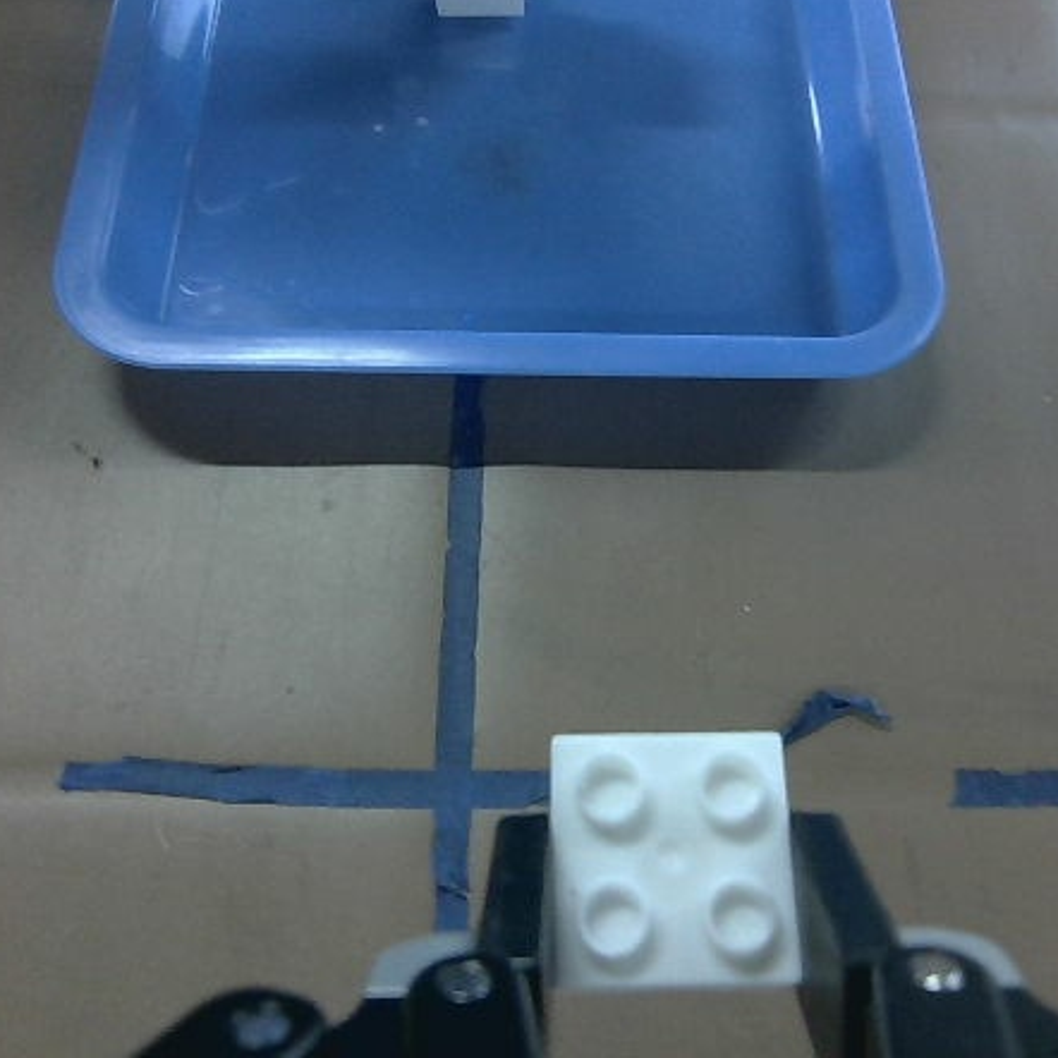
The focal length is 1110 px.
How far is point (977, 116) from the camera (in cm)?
40.5
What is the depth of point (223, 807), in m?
0.287
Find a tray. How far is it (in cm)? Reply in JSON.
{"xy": [654, 173], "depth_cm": 38.3}
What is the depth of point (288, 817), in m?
0.287
